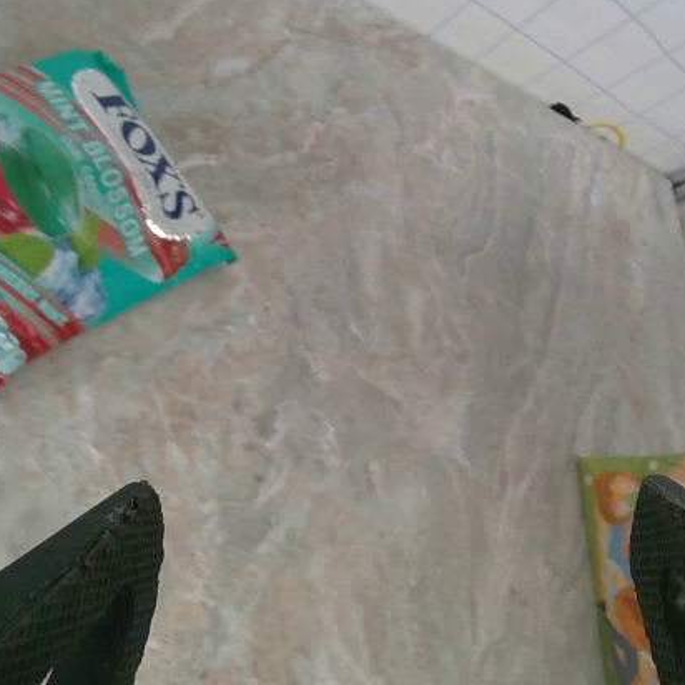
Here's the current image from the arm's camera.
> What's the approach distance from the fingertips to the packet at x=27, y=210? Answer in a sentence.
Along the gripper's pointing direction, the packet at x=27, y=210 lies ahead of the fingertips by 19.7cm.
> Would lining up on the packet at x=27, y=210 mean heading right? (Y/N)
N
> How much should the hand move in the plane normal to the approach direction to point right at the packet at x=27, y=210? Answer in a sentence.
Aligning the claw with the packet at x=27, y=210 in the gripper's own frame takes 16.0cm left and 2.7cm down.
